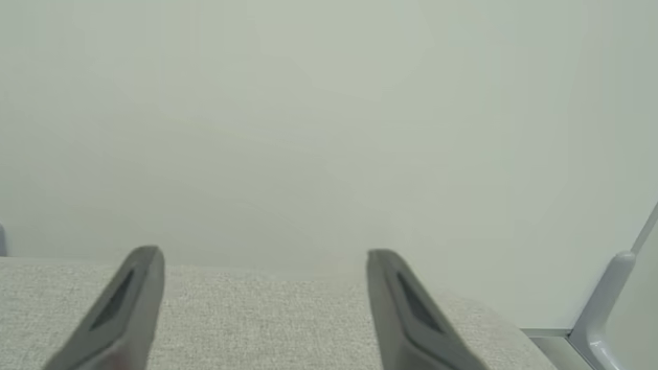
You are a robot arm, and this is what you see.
Question: Find the distance between the spot at (355,134) and the camera.
Answer: Roughly 656 mm

Question: how far away is the spot at (531,230) from the camera in this shot
Answer: Roughly 787 mm

Question: Find the distance between the spot at (327,183) and the camera.
Answer: Roughly 676 mm

Question: Can you tell how far the spot at (449,253) is from the camera?
Answer: Roughly 770 mm

Question: is the camera less than 400 mm away from the spot at (611,222)
(yes/no)
Answer: No

Question: Estimate the distance from the camera to the spot at (144,130).
Answer: Roughly 589 mm

Question: What is the distance between the camera and the spot at (114,19)?
Answer: Roughly 532 mm

